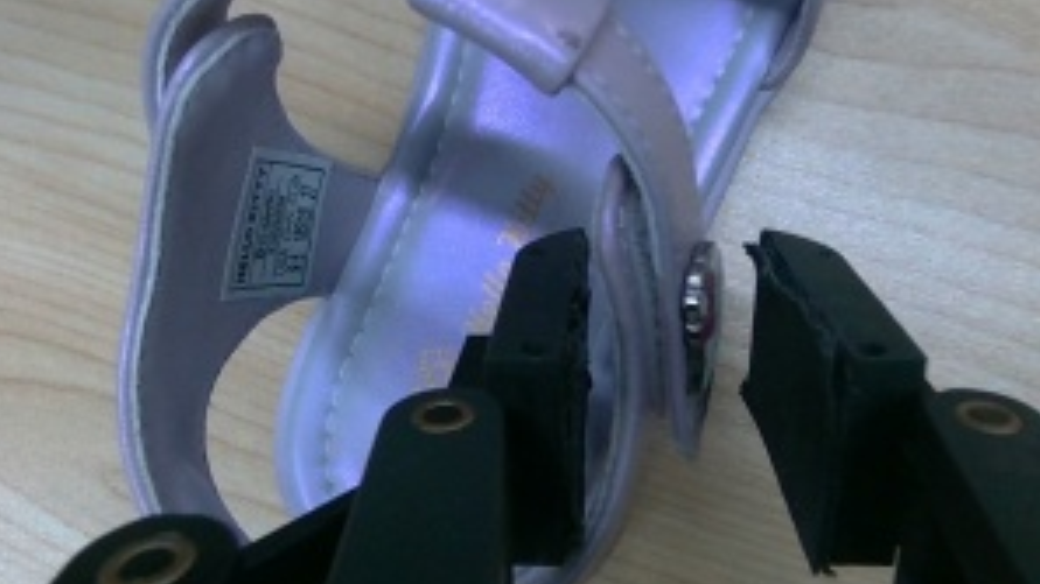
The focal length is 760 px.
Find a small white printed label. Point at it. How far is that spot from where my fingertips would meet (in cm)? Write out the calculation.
Where the fingertips would meet: pixel (668, 288), depth ≈ 11.2 cm
Small white printed label: pixel (278, 225), depth ≈ 10.7 cm
Ahead = object depth - fingertip depth = 10.7 - 11.2 = -0.5 cm
Right of the fingertips ≈ -5.5 cm
Down from the fingertips ≈ -0.9 cm
Distance = √(ahead² + right² + down²) = √((-0.5)² + (-5.5)² + (-0.9)²) = 5.6 cm
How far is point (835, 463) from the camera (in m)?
0.074
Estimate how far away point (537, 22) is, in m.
0.074
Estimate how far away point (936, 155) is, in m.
0.134
